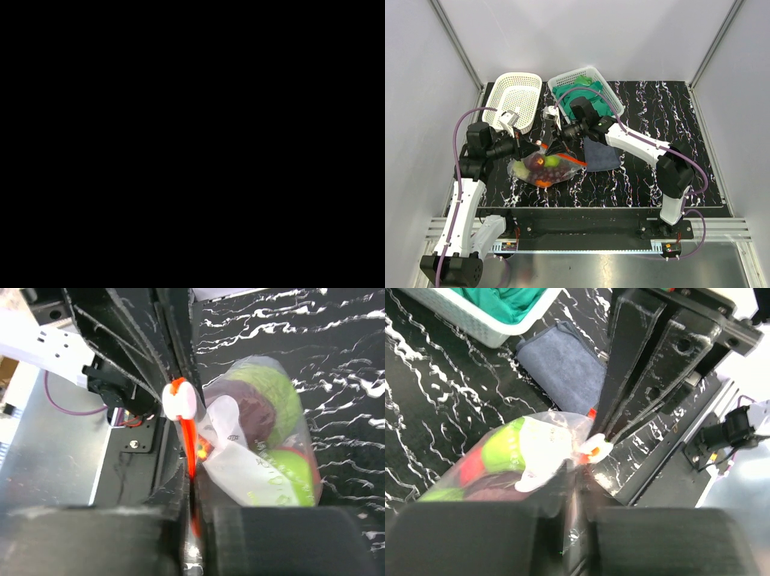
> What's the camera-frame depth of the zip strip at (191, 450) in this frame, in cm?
11.1
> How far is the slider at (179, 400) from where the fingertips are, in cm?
6.0
